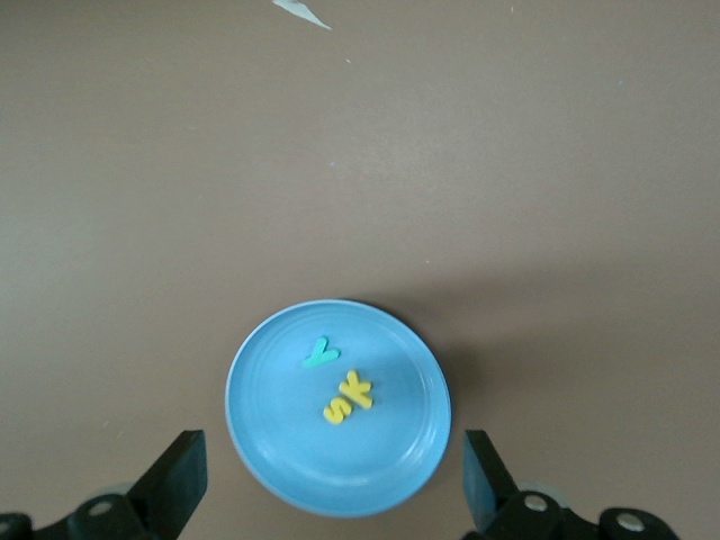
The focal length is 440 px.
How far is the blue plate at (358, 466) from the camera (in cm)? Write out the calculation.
Real size ≈ 19.5 cm
Opposite edges: (226, 407), (449, 407)
Size in the image = 449 - 226 = 223 px
Depth = focal length × real size / size in the image = 440 × 19.5 / 223 = 38.5 cm
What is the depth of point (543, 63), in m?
0.342
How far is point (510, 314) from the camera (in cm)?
37.1
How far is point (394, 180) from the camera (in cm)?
36.8
